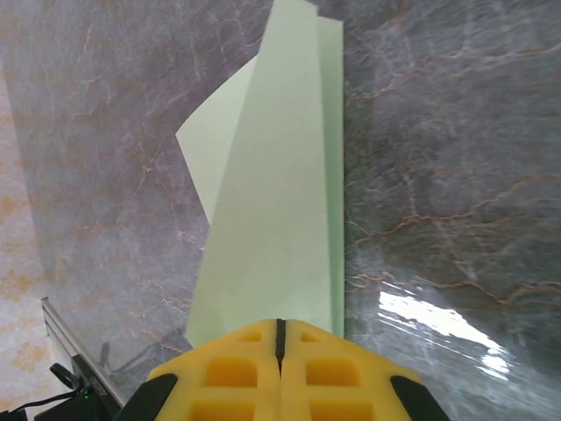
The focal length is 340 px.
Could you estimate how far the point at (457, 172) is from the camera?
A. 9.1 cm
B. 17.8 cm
A. 9.1 cm
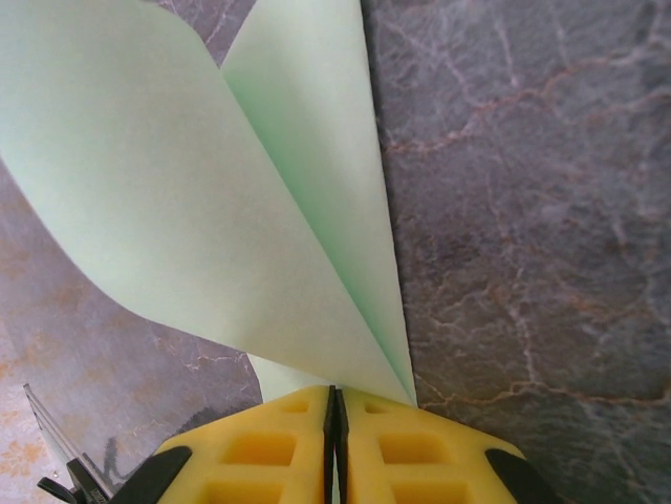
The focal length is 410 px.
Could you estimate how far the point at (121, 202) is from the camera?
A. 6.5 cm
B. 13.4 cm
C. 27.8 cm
A. 6.5 cm
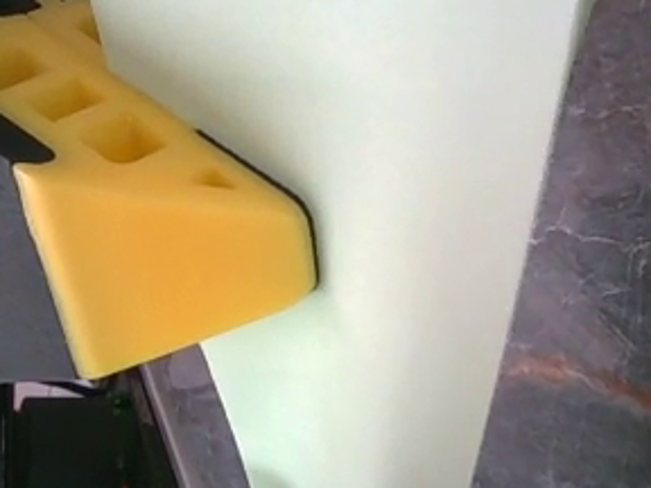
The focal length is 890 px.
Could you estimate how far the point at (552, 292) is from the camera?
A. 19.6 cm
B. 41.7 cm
A. 19.6 cm
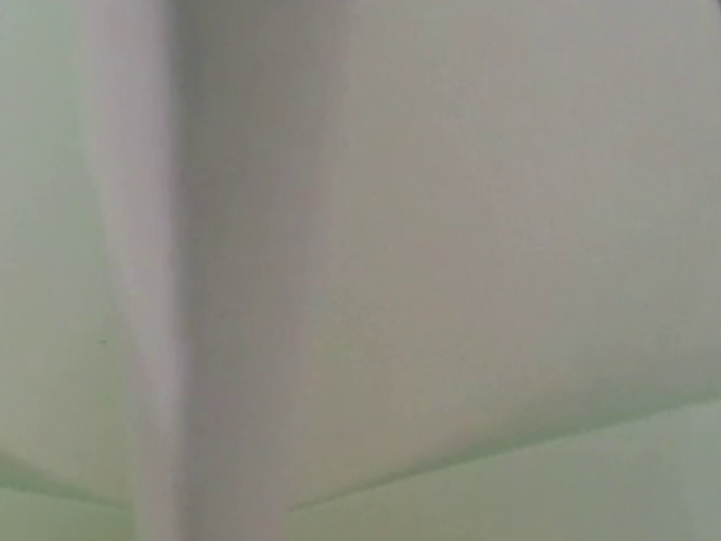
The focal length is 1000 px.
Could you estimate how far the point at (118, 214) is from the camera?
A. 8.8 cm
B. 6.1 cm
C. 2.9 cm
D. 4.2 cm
A. 8.8 cm
